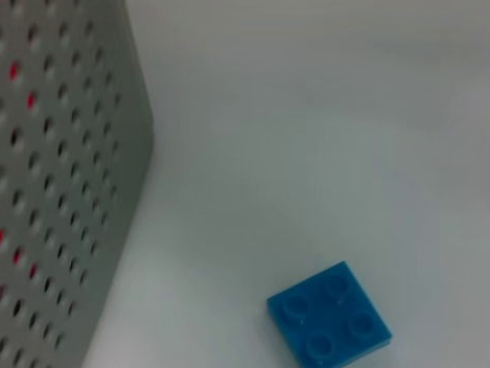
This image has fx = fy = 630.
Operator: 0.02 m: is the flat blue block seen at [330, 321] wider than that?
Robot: yes
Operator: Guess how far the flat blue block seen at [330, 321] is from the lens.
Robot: 218 mm
